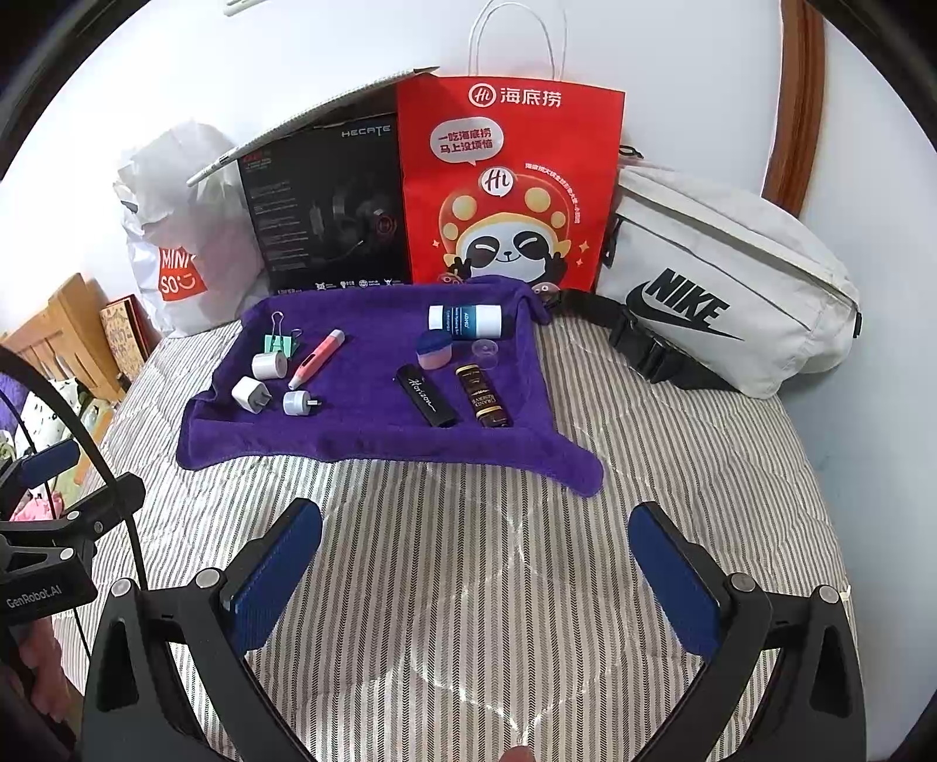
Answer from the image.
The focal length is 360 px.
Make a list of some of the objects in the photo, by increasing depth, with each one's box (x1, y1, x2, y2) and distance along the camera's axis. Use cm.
white waist bag: [596, 166, 861, 398]; 28.6 cm
white power adapter: [231, 376, 272, 414]; 30.4 cm
brown snack bar: [456, 364, 511, 427]; 30.8 cm
purple towel: [176, 276, 603, 496]; 31.7 cm
red paper bag: [398, 74, 625, 291]; 32.4 cm
small blue-lidded jar: [416, 329, 453, 370]; 33.1 cm
pink pen: [289, 329, 345, 390]; 34.5 cm
black headphone box: [238, 113, 412, 293]; 35.2 cm
white blue tube: [428, 305, 502, 340]; 35.9 cm
green binder clip: [264, 311, 302, 359]; 36.3 cm

